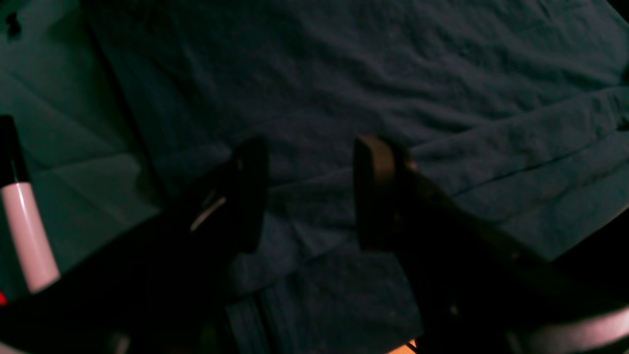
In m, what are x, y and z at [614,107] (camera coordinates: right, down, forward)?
(0.282, -0.069, 0.249)

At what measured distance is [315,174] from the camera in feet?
0.613

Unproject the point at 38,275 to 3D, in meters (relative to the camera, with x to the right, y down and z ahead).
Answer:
(-0.153, 0.052, 0.142)

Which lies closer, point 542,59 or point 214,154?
point 214,154

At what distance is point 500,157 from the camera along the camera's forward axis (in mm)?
218

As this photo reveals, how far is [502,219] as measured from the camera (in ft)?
0.706

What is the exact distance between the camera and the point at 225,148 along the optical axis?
0.571 feet

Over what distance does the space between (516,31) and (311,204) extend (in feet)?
0.781

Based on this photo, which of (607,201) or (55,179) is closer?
(55,179)

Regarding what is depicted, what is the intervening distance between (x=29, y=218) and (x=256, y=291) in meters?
0.132

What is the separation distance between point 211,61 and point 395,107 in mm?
135

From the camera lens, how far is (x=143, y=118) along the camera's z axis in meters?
0.166

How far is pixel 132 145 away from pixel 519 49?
0.313m

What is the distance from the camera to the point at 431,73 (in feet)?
0.695

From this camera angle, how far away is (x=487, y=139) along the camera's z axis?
8.54 inches

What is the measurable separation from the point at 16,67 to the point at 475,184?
1.044ft

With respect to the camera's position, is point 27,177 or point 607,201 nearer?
point 27,177

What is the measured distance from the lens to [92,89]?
0.532 ft

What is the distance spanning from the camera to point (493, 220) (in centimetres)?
21.3

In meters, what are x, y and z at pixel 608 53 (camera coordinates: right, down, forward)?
(0.283, -0.124, 0.255)

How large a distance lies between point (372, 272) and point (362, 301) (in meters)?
0.021
